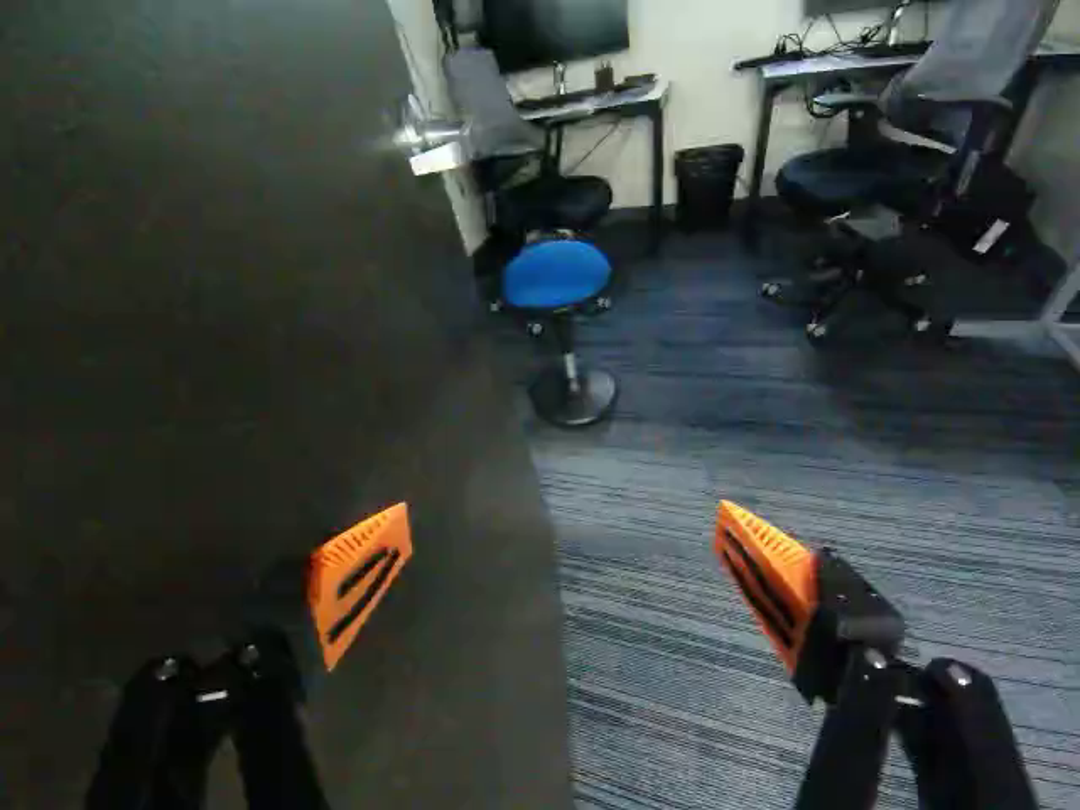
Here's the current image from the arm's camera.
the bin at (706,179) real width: 32 cm
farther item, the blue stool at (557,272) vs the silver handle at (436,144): the blue stool
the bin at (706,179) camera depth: 227 cm
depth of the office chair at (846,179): 134 cm
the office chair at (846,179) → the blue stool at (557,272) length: 107 cm
